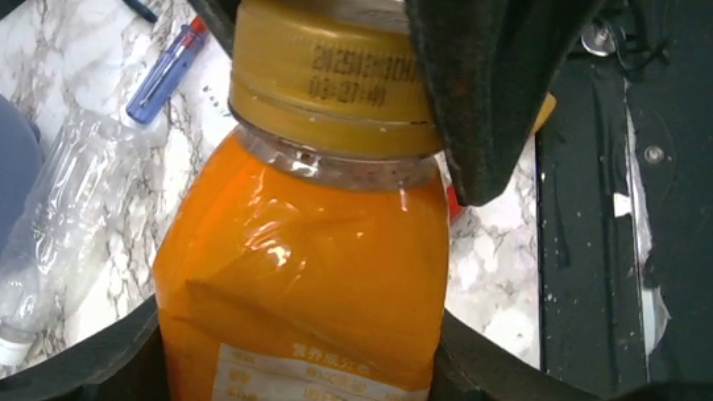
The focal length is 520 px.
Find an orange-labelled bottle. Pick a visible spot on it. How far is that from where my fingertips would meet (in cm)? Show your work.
Where the fingertips would meet: at (298, 288), depth: about 14.9 cm
Orange-labelled bottle: at (301, 263), depth: about 8.3 cm
Ahead = object depth - fingertip depth = 8.3 - 14.9 = -6.6 cm
Right of the fingertips: about 0.3 cm
Down from the fingertips: about -1.2 cm
Straight-line distance = sqrt(ahead^2 + right^2 + down^2) = sqrt((-6.6)^2 + 0.3^2 + (-1.2)^2) = 6.7 cm
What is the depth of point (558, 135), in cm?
38.2
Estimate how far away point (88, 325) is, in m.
0.42
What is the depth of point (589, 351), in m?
0.34
